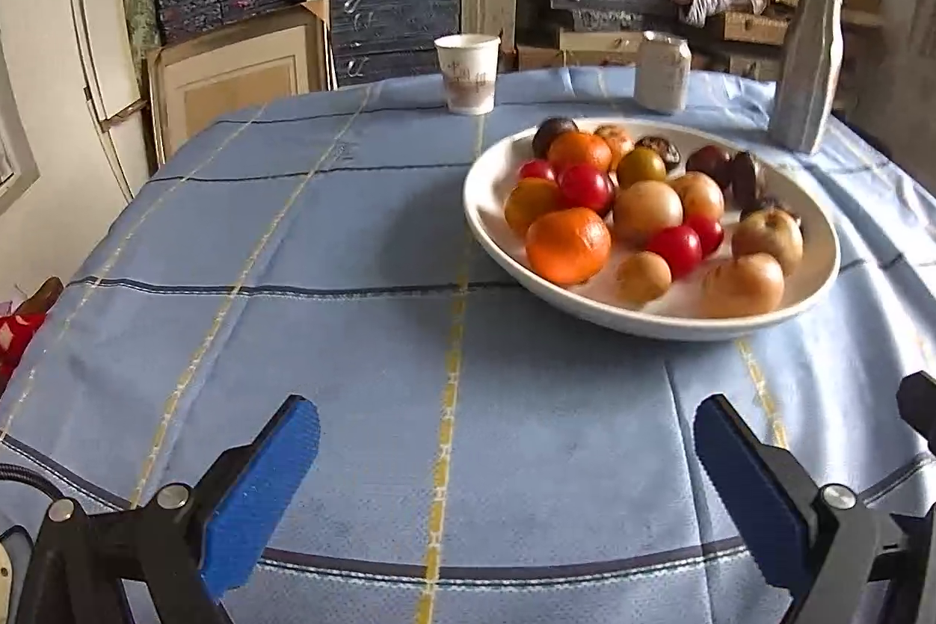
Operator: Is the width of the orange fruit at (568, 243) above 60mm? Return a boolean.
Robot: false
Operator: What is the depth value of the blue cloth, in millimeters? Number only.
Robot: 299
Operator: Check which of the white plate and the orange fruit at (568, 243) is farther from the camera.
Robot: white plate
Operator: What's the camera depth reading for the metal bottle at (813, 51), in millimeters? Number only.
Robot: 364
